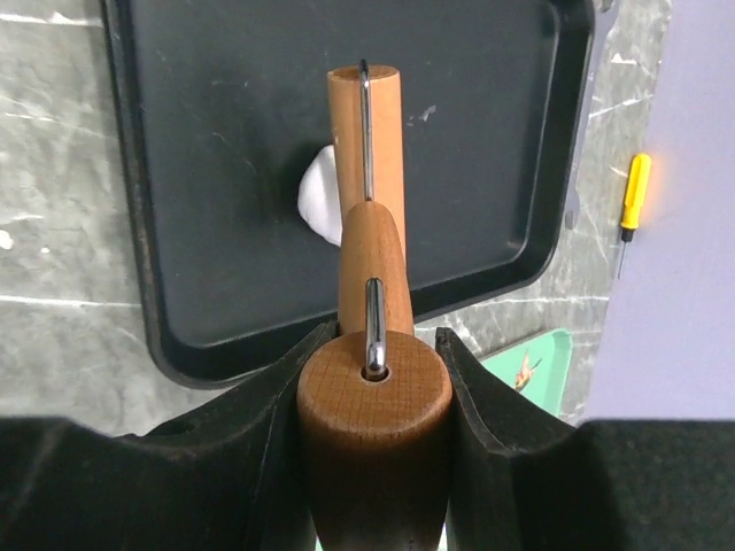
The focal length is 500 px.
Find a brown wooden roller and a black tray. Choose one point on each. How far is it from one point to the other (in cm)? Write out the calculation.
Brown wooden roller: at (372, 424), depth ~ 9.1 cm
Black tray: at (221, 62), depth ~ 24.0 cm
Difference in the image plane ~ 15.4 cm
Depth difference = 24.0 - 9.1 = 14.9 cm
Straight-line distance = sqrt(difference in the image plane**2 + depth difference**2) = sqrt(15.4**2 + 14.9**2) = 21.4 cm
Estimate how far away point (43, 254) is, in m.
0.217
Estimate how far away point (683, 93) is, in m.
0.513
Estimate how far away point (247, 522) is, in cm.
6.6
